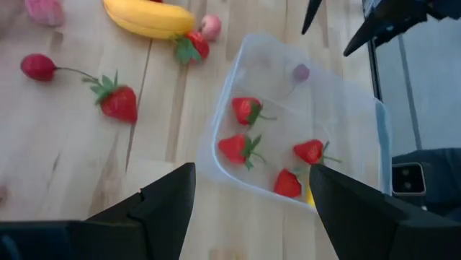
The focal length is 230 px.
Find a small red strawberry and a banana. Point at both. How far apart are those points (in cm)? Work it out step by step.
Small red strawberry: at (192, 47), depth ≈ 24.9 cm
Banana: at (153, 19), depth ≈ 23.4 cm
Gap in the image plane ≈ 4.4 cm
Depth gap = 24.9 - 23.4 = 1.5 cm
Distance = √(gap in the image plane² + depth gap²) = √(4.4² + 1.5²) = 4.6 cm
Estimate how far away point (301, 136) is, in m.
0.314
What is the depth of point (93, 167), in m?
0.207
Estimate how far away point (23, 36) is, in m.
0.210
